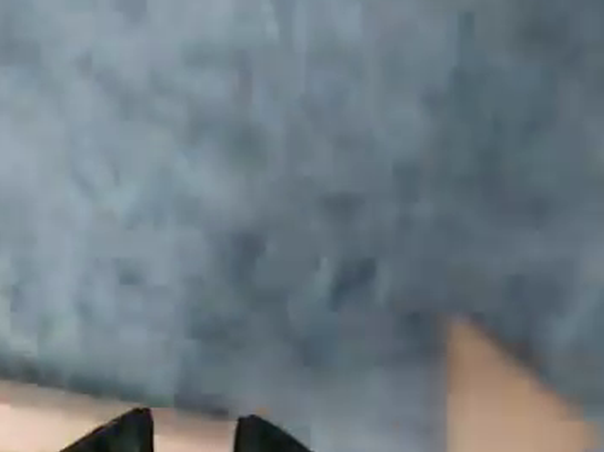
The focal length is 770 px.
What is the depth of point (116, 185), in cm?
12.7
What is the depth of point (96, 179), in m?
0.13
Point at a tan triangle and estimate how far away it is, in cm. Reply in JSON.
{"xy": [517, 435], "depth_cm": 13.4}
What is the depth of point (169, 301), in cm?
13.3
